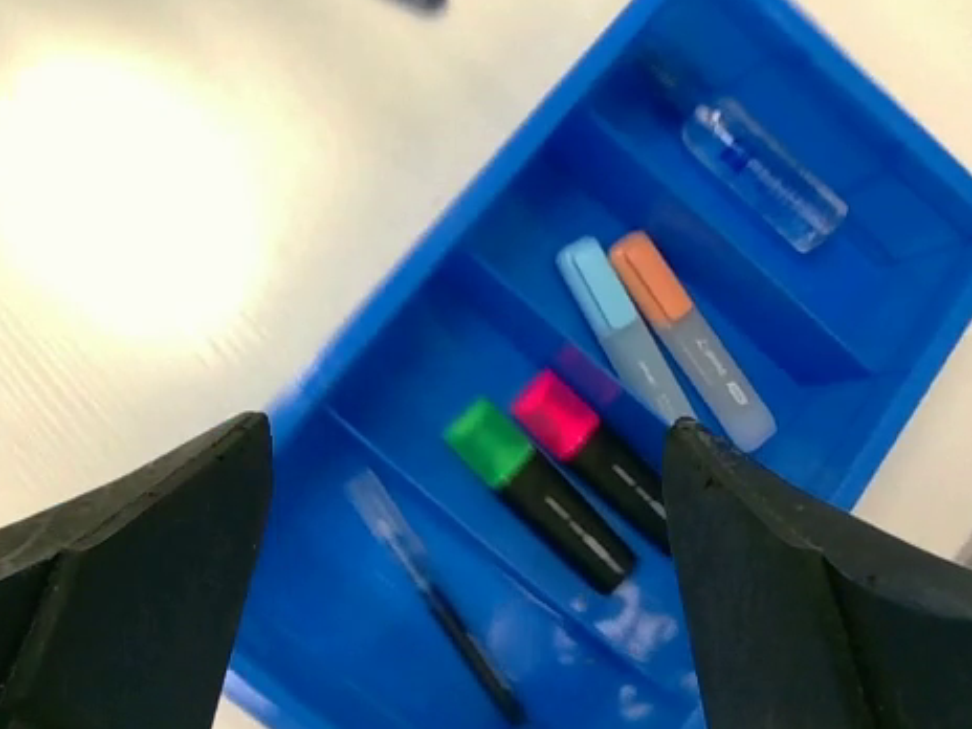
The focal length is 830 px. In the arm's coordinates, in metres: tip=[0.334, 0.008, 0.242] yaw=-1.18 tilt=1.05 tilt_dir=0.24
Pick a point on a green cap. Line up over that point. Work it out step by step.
Green cap: pixel (484, 438)
Where the gripper would land: (366, 452)
Gap right in the picture ~ 0.051 m
Gap up in the picture ~ 0.006 m
Picture right, in the arm's axes = (cos(yaw), sin(yaw)) = (cos(-1.18), sin(-1.18)) = (0.381, -0.925)
Picture up, in the arm's axes = (-sin(yaw), cos(yaw)) = (0.925, 0.381)
Move = gap right * picture right + gap up * picture up = 0.051 * (0.381, -0.925) + 0.006 * (0.925, 0.381) = (0.025, -0.045) m
New position = tip + move = (0.334, 0.008) + (0.025, -0.045) = (0.359, -0.037) m
Distance to move = sqrt(0.025**2 + (-0.045)**2) = 0.051 m
Lined up already (within 0.02 m)? 0.051 >= 0.02, so no
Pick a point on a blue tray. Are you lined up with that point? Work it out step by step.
Blue tray: pixel (851, 302)
Where the gripper would land: (366, 452)
Gap right in the picture ~ 0.246 m
Gap up in the picture ~ 0.078 m
Picture right, in the arm's axes = (cos(yaw), sin(yaw)) = (cos(-1.18), sin(-1.18)) = (0.381, -0.925)
Picture up, in the arm's axes = (-sin(yaw), cos(yaw)) = (0.925, 0.381)
Move = gap right * picture right + gap up * picture up = 0.246 * (0.381, -0.925) + 0.078 * (0.925, 0.381) = (0.166, -0.198) m
New position = tip + move = (0.334, 0.008) + (0.166, -0.198) = (0.500, -0.190) m
Distance to move = sqrt(0.166**2 + (-0.198)**2) = 0.258 m
Lined up (within 0.02 m)? 0.258 >= 0.02, so no
